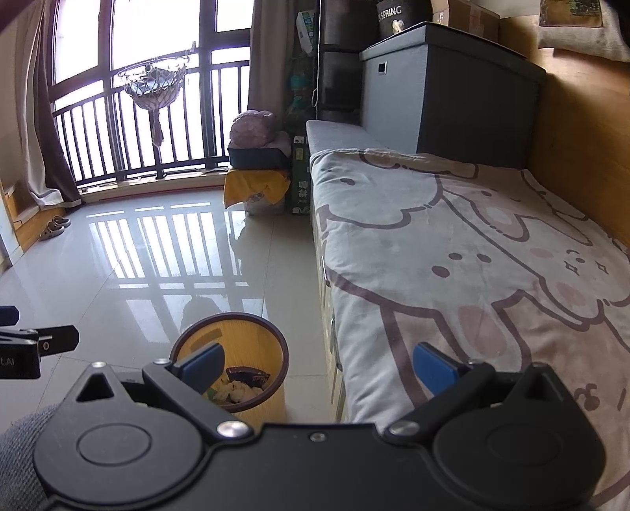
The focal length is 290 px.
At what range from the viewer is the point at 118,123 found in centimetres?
163.8

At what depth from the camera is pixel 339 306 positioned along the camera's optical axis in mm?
261

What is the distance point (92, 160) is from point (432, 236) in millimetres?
2658

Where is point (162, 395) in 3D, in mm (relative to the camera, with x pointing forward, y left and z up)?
(68, 44, -34)

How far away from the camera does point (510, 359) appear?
19.9 cm

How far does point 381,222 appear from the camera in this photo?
37.6 centimetres

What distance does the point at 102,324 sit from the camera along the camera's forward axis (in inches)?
35.21

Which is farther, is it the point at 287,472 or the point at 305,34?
the point at 305,34

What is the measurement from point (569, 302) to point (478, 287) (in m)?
0.13

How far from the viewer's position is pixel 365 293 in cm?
26.0

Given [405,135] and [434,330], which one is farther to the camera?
[405,135]

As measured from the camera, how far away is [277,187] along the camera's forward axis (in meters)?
1.44

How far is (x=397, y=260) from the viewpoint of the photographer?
304mm

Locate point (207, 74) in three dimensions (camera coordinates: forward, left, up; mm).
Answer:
(1553, 782, 1361)

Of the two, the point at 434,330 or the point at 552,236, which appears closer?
the point at 434,330

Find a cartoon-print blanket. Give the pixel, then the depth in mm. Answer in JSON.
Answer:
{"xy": [453, 256], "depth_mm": 321}

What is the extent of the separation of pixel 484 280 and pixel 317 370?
62.7cm

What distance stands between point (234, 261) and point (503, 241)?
1.09 metres
